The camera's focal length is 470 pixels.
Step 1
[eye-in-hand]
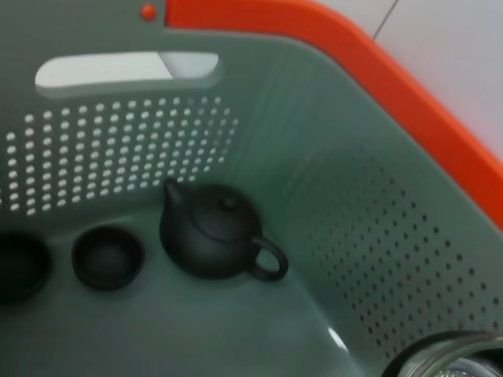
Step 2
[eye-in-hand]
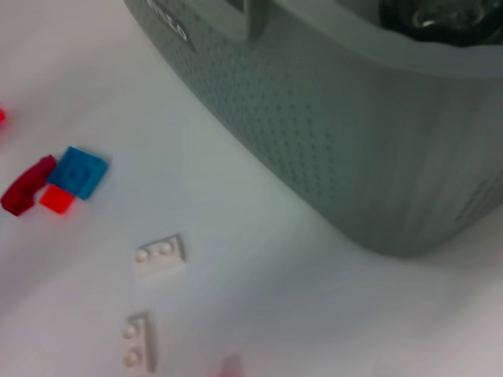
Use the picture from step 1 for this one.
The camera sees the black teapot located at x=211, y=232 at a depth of 14 inches.
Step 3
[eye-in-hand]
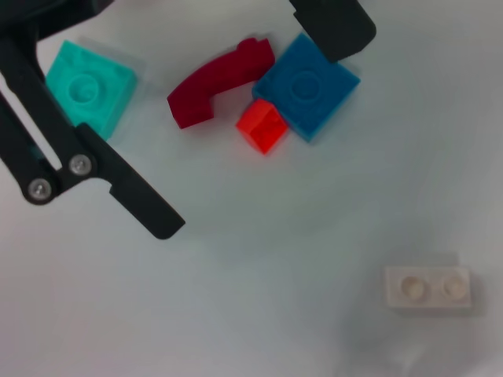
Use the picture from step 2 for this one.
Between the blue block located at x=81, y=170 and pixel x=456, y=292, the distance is 10 inches.
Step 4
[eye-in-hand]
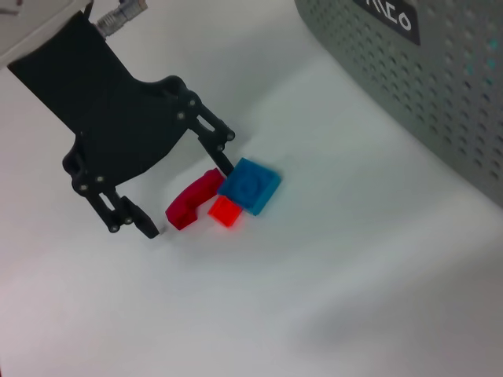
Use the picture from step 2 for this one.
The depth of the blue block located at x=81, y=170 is 14 inches.
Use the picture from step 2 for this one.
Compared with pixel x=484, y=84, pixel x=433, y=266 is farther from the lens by 6 inches.
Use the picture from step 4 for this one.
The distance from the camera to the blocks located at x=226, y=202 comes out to 13 inches.
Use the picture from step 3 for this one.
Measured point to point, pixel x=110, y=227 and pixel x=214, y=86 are 3 inches apart.
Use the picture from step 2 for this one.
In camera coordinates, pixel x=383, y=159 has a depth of 7 inches.
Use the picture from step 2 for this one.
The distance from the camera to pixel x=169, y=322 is 12 inches.
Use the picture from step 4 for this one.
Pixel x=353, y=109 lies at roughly 13 inches from the camera.
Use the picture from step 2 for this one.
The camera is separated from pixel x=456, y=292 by 11 inches.
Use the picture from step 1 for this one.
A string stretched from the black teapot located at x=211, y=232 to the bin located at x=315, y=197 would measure 3 inches.
